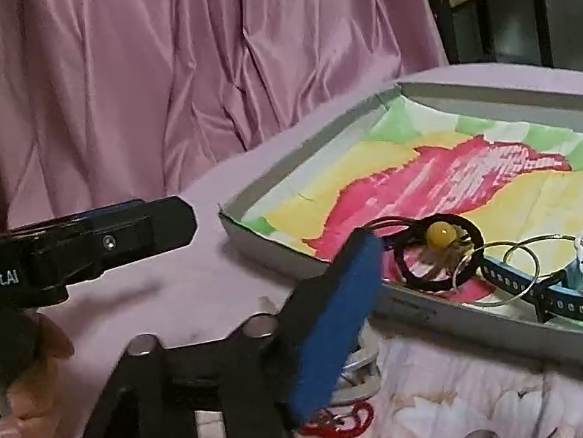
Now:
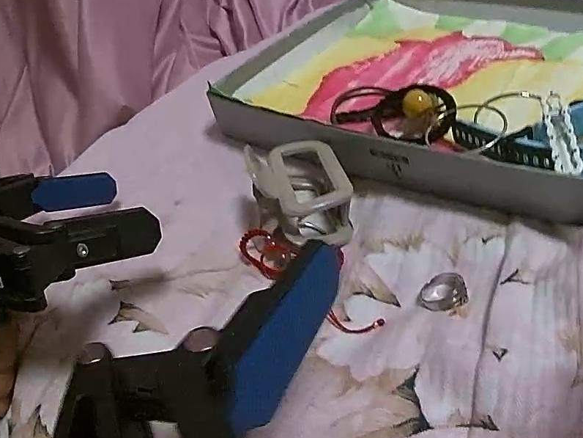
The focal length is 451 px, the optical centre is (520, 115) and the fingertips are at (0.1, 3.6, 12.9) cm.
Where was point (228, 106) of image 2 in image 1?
[241, 232]
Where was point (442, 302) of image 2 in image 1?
out of view
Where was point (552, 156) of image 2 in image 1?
out of view
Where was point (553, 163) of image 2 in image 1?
out of view
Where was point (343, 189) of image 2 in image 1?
[371, 347]
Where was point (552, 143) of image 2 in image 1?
out of view
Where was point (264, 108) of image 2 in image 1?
[280, 242]
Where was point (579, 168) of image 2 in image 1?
out of view
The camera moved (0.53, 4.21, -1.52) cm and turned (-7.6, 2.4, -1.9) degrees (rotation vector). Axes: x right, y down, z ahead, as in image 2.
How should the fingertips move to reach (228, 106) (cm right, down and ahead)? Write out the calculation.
Match in image 1: (241, 232)
Lens distortion: too large to triangulate
Estimated depth ≈ 25.4 cm
Right of the camera ≈ -19.4 cm
Down from the camera ≈ -0.6 cm
Offset = (right, down, depth) - fingertips = (-19.4, -0.6, 25.4) - (0.1, 3.6, 12.9) = (-19.5, -4.2, 12.5) cm
If I closed now, would that point be between the fingertips? no
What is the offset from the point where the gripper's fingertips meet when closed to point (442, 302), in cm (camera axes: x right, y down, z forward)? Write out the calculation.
Match in image 1: out of view, so can't triangulate
Estimated depth ≈ 17.0 cm
Right of the camera ≈ -3.2 cm
Down from the camera ≈ 7.6 cm
Offset = (right, down, depth) - fingertips = (-3.2, 7.6, 17.0) - (0.1, 3.6, 12.9) = (-3.3, 4.0, 4.1) cm
If I closed now, would that point be between the fingertips? no
